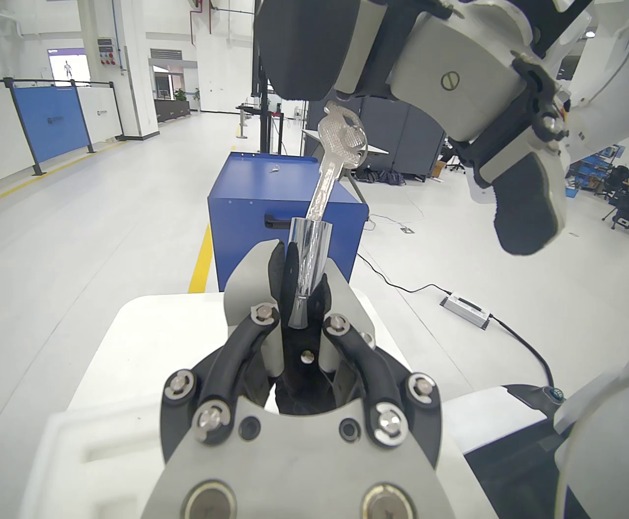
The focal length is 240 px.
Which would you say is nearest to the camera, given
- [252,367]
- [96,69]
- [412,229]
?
[252,367]

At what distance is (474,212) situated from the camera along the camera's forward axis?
3.32m

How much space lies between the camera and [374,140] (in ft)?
12.72

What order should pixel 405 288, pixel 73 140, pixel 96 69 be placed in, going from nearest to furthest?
pixel 405 288, pixel 73 140, pixel 96 69

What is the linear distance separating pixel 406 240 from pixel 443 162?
4.01m

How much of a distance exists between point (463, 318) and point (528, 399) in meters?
0.89

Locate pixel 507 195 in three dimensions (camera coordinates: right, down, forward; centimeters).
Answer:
(8.8, -2.9, 9.5)

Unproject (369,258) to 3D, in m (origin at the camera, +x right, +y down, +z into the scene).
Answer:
(0.595, -0.046, 2.044)

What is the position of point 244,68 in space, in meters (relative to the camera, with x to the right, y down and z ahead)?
(-1.449, -5.074, 5.897)

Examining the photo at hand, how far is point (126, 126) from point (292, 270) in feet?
21.05

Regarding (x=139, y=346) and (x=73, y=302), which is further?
(x=73, y=302)

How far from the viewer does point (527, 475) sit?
1.757 feet

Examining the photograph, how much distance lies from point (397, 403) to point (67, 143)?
5.30 m

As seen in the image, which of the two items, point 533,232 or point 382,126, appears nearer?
point 533,232

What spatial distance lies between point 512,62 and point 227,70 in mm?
7841

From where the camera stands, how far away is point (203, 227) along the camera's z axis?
2.10 meters

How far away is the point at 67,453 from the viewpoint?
10.22 inches

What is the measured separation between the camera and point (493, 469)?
58.2 centimetres

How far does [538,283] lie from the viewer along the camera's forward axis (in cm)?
196.1

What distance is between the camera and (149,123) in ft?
16.24

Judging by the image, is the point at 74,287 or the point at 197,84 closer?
the point at 74,287

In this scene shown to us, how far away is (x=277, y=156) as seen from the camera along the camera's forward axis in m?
1.05

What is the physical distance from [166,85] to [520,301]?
320.81 inches
